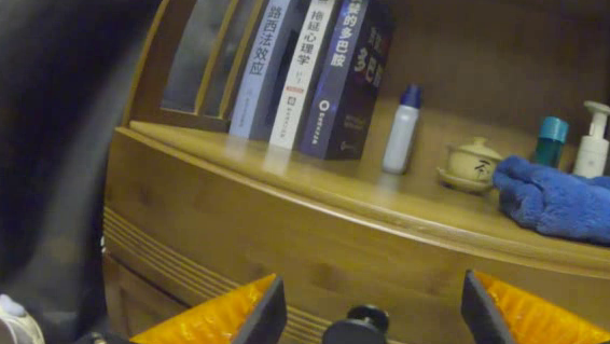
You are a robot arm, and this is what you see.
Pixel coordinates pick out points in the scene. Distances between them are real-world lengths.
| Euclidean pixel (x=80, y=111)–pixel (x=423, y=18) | 688 mm. |
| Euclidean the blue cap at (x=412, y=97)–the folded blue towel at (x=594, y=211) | 318 mm. |
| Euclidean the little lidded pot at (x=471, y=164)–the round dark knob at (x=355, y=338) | 320 mm. |
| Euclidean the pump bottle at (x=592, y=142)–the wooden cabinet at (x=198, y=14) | 785 mm. |
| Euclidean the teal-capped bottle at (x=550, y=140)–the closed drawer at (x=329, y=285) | 381 mm. |
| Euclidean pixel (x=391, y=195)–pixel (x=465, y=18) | 439 mm. |
